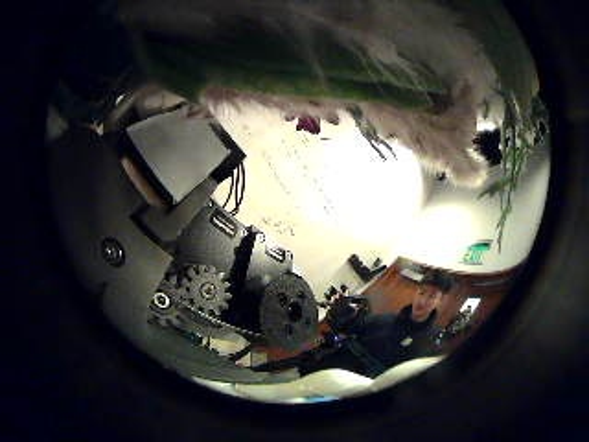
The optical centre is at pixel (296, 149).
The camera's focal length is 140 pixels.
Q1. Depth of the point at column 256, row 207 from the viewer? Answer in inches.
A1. Approximately 41 inches.

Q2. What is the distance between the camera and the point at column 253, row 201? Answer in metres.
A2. That's 1.05 metres.

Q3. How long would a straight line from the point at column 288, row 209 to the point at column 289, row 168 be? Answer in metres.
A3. About 0.34 metres, straight-line.

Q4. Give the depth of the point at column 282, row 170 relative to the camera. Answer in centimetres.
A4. I'd estimate 119 centimetres.

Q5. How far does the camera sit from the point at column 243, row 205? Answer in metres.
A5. 1.02 metres from the camera.

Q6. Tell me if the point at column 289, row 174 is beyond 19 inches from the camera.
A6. Yes

